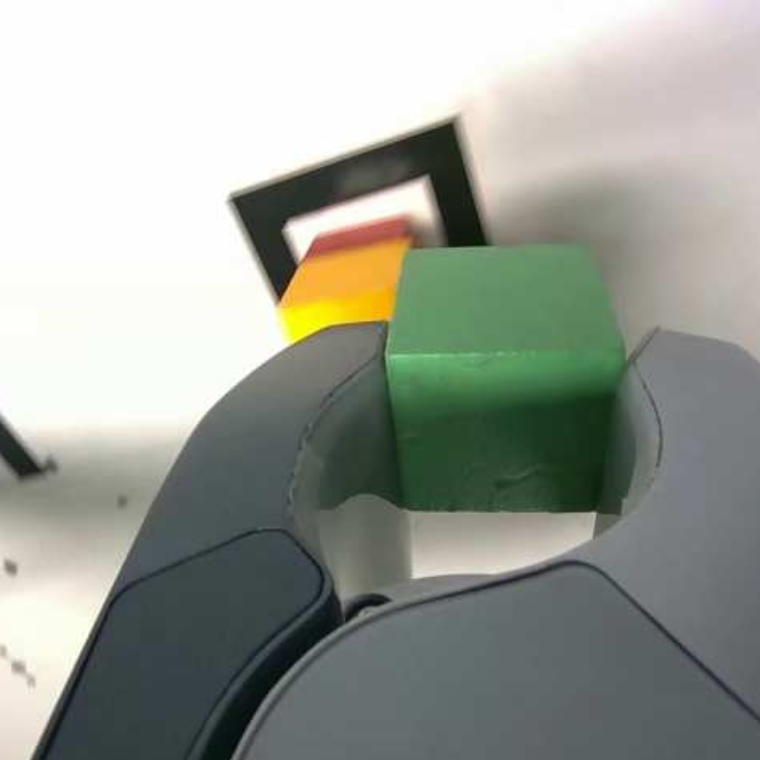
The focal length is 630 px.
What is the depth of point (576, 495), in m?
0.109
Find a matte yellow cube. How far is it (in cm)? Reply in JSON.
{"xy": [341, 288], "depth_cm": 19.7}
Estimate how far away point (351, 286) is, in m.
0.195
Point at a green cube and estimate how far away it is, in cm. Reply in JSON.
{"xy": [505, 349], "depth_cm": 9.8}
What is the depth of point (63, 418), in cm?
32.7
